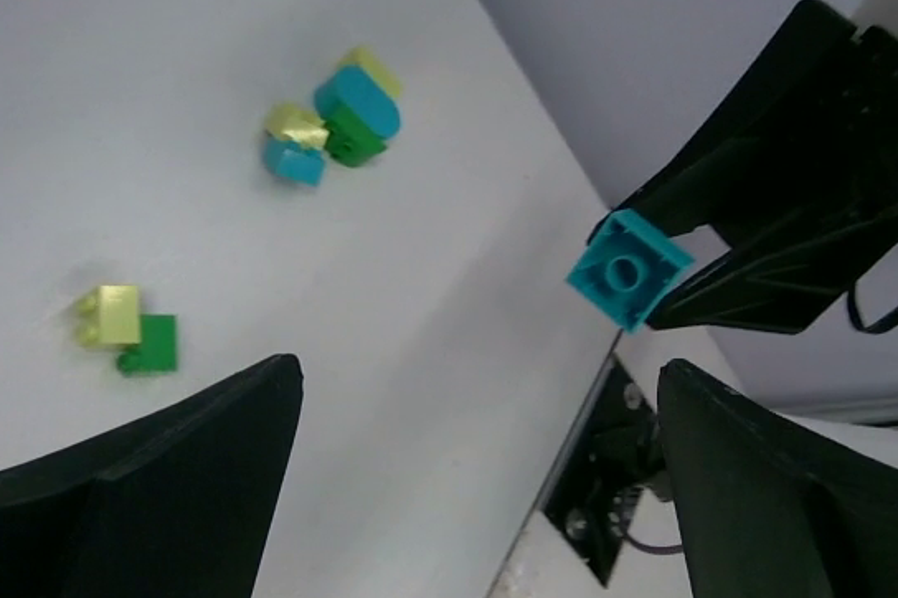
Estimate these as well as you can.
will need to grip the blue brick at 631,265, how wide is it Approximately 3.2 centimetres.
How far is the yellow-green brick at 111,309 from me, looking through this camera? Approximately 33.6 centimetres.
how far apart the blue brick at 631,265 and the green brick at 154,355 Approximately 26.5 centimetres.
